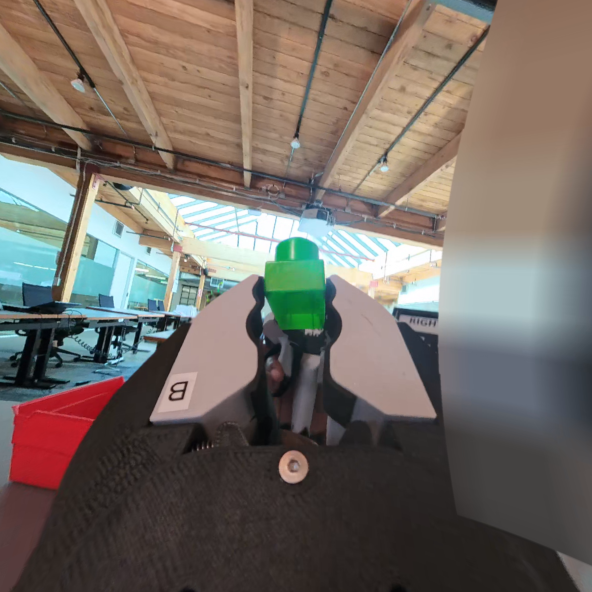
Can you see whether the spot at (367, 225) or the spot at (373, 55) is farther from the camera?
spot at (367, 225)
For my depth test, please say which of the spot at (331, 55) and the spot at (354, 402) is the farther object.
spot at (331, 55)
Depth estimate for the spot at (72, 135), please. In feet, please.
11.6
